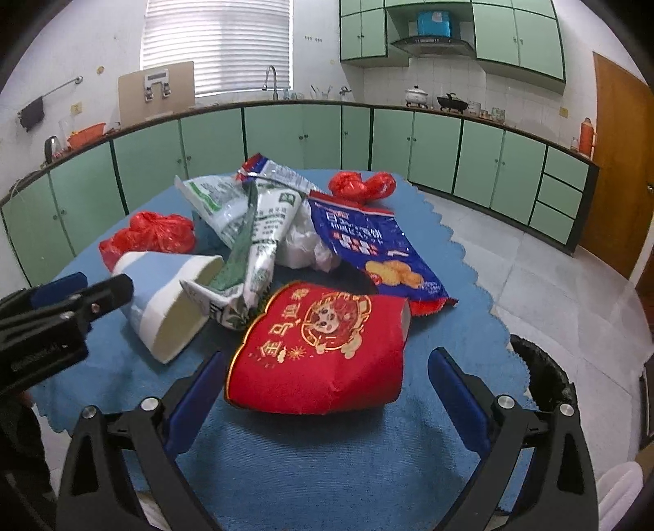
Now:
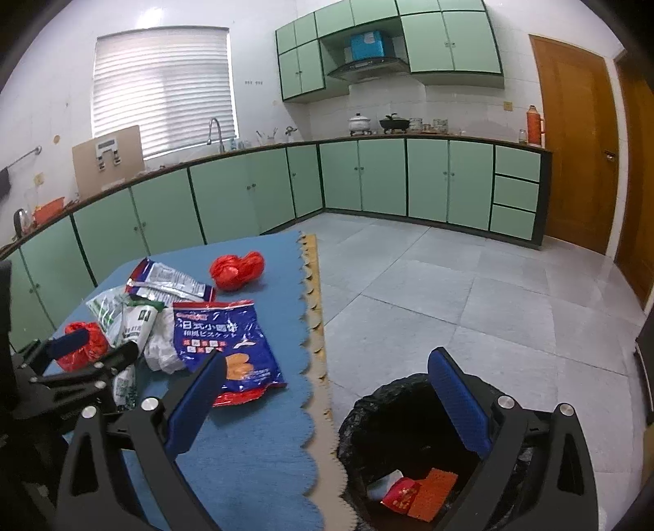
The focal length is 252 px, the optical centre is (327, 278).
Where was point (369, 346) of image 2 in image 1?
hidden
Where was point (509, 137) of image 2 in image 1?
[562, 141]
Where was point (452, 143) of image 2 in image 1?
[507, 134]
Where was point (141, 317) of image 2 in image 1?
[284, 200]
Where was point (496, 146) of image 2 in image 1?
[548, 147]
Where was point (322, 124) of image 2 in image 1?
[376, 90]
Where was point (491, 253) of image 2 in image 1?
[528, 247]
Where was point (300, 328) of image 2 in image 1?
[453, 247]
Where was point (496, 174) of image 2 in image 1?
[544, 173]
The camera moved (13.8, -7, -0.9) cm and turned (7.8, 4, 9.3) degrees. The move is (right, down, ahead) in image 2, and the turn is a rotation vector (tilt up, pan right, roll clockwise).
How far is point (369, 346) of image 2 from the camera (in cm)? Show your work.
Match in image 1: hidden, so can't triangulate
Depth ~ 91.8 cm
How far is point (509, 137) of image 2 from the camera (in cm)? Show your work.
Match in image 1: (562, 141)
Lens distortion: too large to triangulate
Depth ~ 157.0 cm
